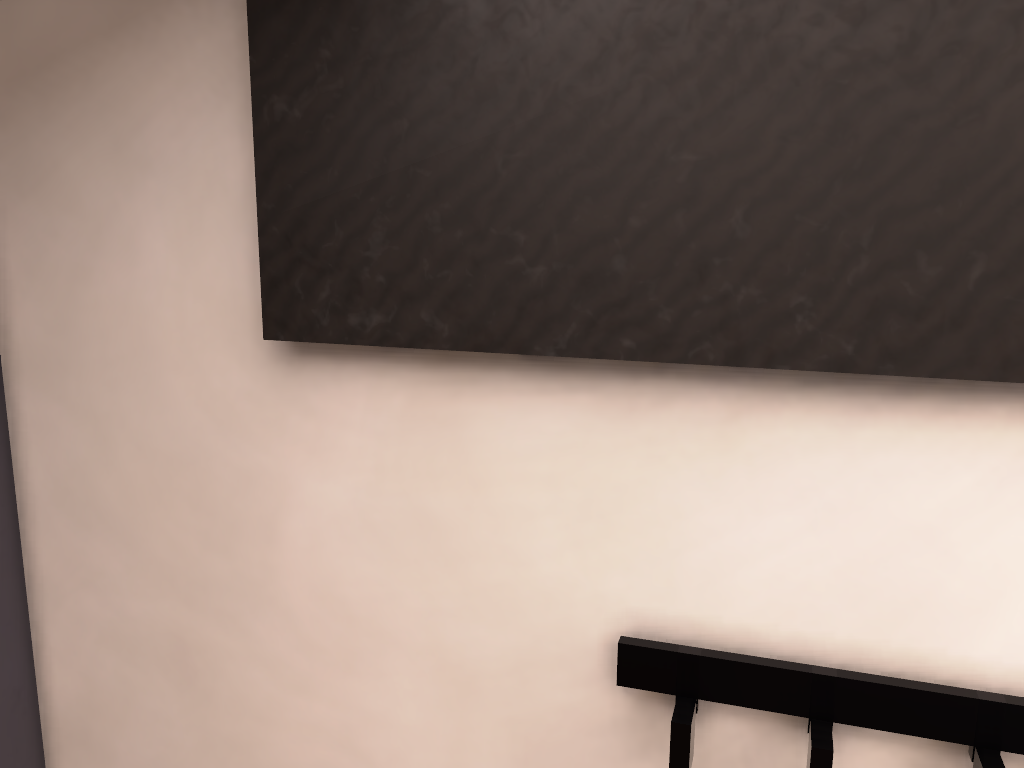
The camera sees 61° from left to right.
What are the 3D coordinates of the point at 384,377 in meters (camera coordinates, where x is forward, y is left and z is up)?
(1.183, 0.175, 0.009)

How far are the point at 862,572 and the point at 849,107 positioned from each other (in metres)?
0.537

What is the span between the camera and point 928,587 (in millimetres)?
1015

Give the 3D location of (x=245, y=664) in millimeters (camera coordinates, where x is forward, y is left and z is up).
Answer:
(1349, 417, -439)

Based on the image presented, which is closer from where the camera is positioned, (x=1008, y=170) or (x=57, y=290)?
(x=1008, y=170)

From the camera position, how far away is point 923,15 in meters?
0.859

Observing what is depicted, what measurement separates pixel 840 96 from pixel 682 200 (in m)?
0.190

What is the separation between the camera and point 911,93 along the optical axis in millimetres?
874

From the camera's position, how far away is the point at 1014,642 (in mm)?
997

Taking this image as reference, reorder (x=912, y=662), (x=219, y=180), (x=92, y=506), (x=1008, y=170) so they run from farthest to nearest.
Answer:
(x=92, y=506) → (x=219, y=180) → (x=912, y=662) → (x=1008, y=170)

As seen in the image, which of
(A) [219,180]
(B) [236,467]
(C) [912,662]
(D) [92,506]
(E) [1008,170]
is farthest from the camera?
(D) [92,506]

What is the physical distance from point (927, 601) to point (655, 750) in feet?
1.332

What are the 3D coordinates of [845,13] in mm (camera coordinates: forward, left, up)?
(879, -340, 378)

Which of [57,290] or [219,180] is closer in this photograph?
[219,180]

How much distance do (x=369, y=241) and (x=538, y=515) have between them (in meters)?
0.420

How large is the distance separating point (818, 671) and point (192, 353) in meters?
0.956

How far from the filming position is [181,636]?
137.8cm

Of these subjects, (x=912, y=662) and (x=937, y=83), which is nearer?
(x=937, y=83)

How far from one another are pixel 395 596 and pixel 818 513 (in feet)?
1.947

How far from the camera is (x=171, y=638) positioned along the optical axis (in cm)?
138.5

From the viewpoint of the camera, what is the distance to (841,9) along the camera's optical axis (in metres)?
0.880

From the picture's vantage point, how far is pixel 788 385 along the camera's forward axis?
3.352 feet

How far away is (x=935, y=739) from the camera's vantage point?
1.005 metres
